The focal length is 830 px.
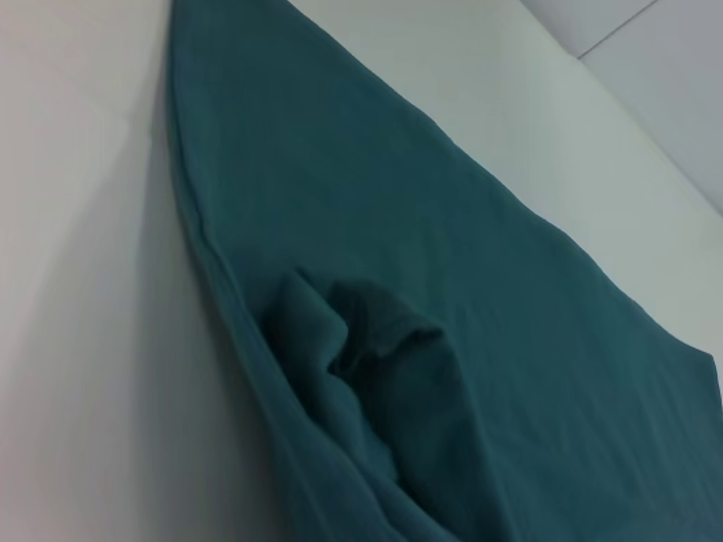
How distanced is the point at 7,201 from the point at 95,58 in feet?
0.28

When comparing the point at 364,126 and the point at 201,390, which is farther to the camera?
the point at 364,126

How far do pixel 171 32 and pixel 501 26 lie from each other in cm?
46.5

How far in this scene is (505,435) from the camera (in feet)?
1.28

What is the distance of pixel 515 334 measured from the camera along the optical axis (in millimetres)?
456

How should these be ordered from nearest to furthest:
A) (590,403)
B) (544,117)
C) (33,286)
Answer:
(33,286)
(590,403)
(544,117)

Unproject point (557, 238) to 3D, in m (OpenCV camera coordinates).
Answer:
(0.136, -0.022, 0.579)

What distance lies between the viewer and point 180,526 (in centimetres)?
23.5

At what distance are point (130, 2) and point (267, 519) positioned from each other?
0.22 m

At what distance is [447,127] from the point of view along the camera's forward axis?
21.04 inches

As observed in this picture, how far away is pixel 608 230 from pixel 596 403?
237 mm

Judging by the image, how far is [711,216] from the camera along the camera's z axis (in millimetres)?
1036

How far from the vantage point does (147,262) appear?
0.914 feet

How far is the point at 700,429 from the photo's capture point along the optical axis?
1.964ft

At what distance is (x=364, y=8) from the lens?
53.2cm

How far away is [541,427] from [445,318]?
0.08 m

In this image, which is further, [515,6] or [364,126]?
[515,6]

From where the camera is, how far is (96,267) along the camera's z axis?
0.26 m

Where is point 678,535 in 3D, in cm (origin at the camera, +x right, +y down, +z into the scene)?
(17.9, 15.0, 47.4)

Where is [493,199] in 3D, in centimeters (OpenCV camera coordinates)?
(8.4, -4.6, 53.1)

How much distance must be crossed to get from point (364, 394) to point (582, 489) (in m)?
0.16

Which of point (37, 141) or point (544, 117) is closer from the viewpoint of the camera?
point (37, 141)

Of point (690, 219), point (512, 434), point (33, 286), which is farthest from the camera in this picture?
point (690, 219)
